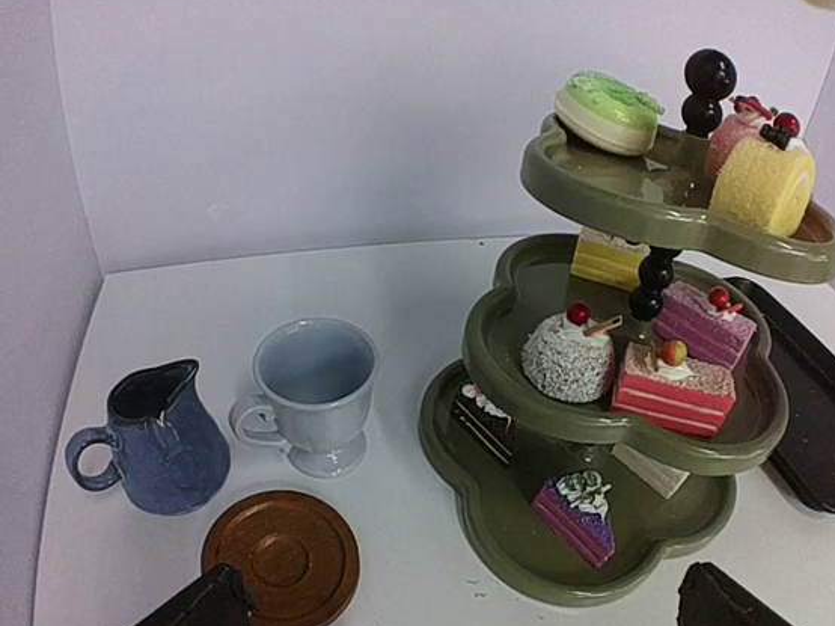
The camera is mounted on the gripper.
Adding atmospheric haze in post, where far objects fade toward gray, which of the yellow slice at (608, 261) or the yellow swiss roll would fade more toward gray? the yellow slice
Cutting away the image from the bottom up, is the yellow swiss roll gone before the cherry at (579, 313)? no
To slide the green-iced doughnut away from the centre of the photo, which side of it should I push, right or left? left
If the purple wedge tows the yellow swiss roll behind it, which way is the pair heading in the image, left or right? left
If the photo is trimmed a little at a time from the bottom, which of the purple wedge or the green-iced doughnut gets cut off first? the purple wedge
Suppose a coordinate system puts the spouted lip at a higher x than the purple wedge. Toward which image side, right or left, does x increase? left
